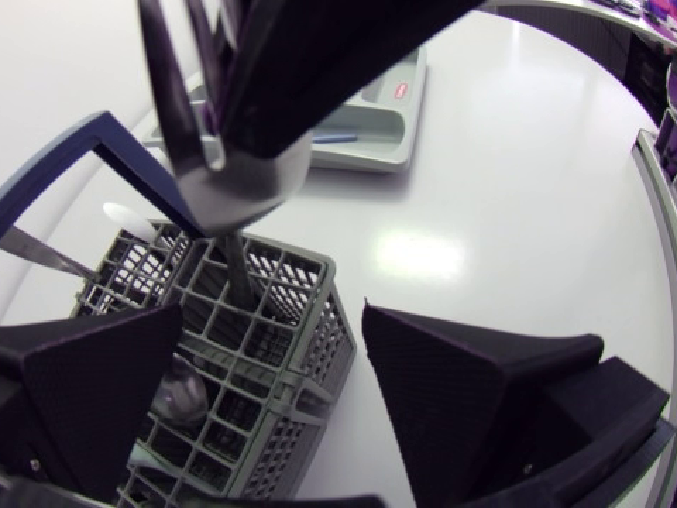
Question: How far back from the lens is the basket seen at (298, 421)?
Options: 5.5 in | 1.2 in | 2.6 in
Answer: 5.5 in

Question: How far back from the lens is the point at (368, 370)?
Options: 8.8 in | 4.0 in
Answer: 8.8 in

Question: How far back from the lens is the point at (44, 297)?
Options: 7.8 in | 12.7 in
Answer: 12.7 in

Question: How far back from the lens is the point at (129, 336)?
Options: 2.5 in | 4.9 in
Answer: 2.5 in

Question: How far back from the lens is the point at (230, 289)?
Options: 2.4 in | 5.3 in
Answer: 5.3 in

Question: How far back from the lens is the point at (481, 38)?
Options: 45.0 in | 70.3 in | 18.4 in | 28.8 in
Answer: 18.4 in

